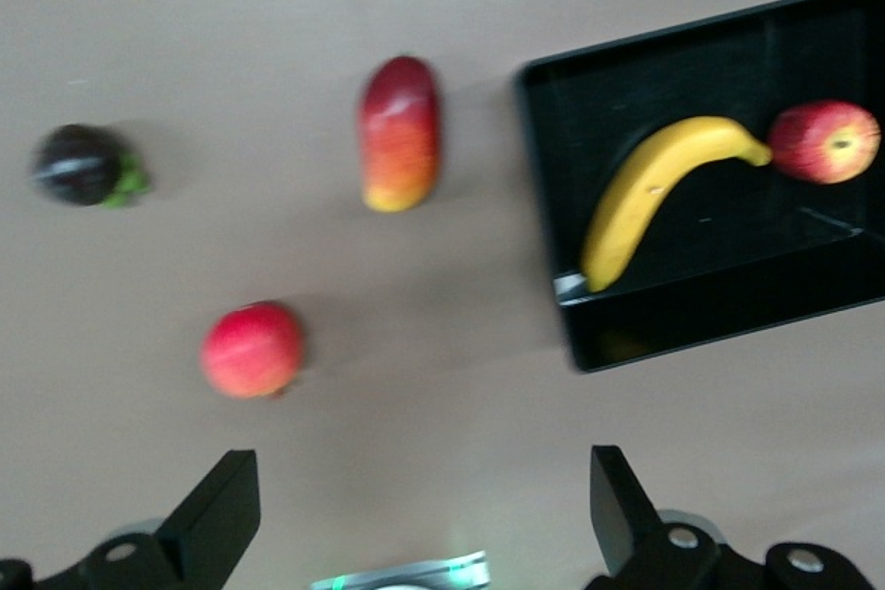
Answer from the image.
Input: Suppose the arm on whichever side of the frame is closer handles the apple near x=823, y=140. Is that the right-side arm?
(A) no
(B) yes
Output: B
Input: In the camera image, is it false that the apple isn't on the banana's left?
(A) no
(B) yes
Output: A
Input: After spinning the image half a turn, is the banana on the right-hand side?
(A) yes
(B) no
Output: B
